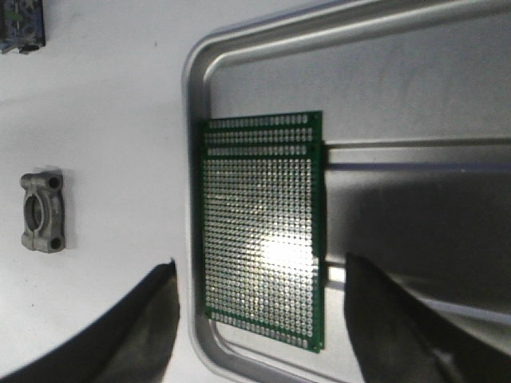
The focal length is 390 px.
fingertip approach offset of the green circuit board near (261,161): 0.06 m
forward TCP travel left to the silver tray near (407,79): 0.03 m
lateral correction for the silver tray near (407,79): right: 0.05 m
TCP aim correction toward the green circuit board near (261,161): left: 0.00 m; up: 0.02 m
